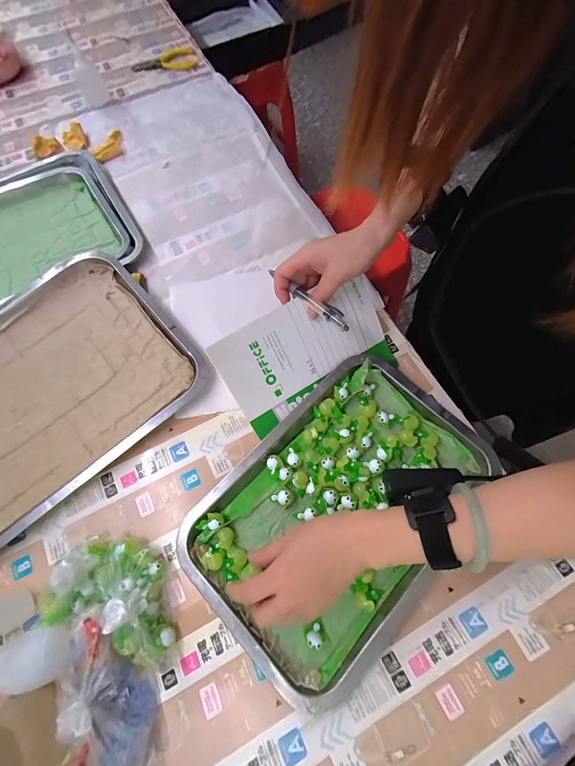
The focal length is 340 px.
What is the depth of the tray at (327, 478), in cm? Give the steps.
Opposite edges: (455, 416), (234, 638)
Real size ≈ 33.6 cm
Size in pixels = sqrt((455 - 234)^2 + (638 - 416)^2) = 313 px
Distance = focal length * real size / size in pixels = 340 * 33.6 / 313 = 36.5 cm
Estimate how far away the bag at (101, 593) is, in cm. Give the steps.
Opposite edges: (38, 619), (174, 620)
Real size ≈ 12.9 cm
Size in pixels = sqrt((174 - 38)^2 + (620 - 619)^2) = 136 px
Distance = focal length * real size / size in pixels = 340 * 12.9 / 136 = 32.2 cm
